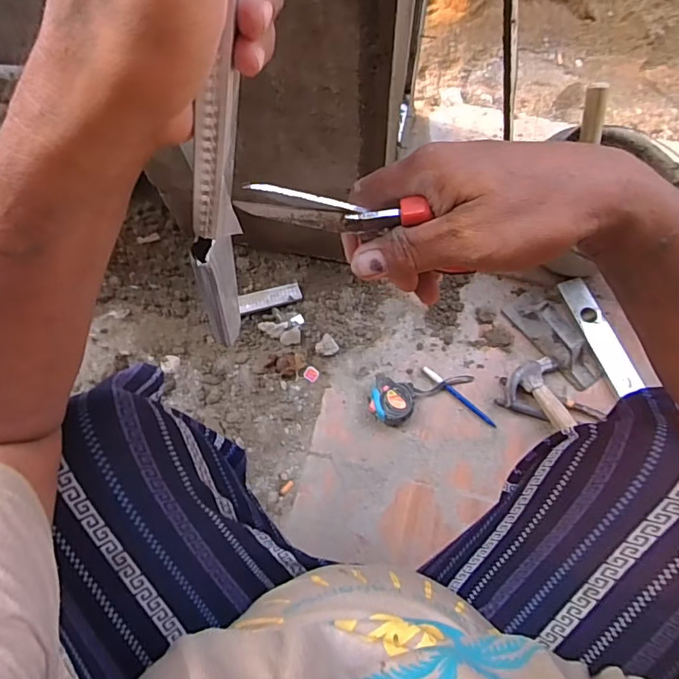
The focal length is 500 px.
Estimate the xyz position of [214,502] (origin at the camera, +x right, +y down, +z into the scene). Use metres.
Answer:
(-0.105, 0.137, 0.421)

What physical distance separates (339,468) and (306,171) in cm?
45.5

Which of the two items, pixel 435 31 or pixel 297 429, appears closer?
pixel 297 429

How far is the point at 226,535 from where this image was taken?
41.6cm

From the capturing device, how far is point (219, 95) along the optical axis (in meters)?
0.207

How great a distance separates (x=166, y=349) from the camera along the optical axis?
810mm

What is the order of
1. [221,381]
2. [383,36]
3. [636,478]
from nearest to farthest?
[636,478] < [383,36] < [221,381]

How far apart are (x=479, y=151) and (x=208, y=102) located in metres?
0.130

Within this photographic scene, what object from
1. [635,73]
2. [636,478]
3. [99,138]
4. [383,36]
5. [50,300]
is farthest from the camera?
[635,73]

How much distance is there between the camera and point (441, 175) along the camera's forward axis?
24.6 cm

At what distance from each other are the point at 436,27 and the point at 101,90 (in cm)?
120.0

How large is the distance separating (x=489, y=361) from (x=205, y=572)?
60.8 centimetres

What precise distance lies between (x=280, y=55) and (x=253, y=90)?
5.7cm

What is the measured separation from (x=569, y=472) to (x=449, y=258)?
0.254 m

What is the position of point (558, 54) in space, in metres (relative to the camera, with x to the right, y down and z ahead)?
(0.493, -0.640, 1.128)

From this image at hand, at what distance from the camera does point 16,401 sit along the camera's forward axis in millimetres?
282

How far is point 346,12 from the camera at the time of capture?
449 millimetres

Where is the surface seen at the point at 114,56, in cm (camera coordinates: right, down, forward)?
(-7.2, -9.1, 16.1)

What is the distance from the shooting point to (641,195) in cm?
23.6

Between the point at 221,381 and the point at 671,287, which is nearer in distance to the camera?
the point at 671,287

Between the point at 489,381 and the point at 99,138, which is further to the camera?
the point at 489,381

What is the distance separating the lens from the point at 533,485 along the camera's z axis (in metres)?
0.434

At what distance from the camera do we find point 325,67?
0.512 meters
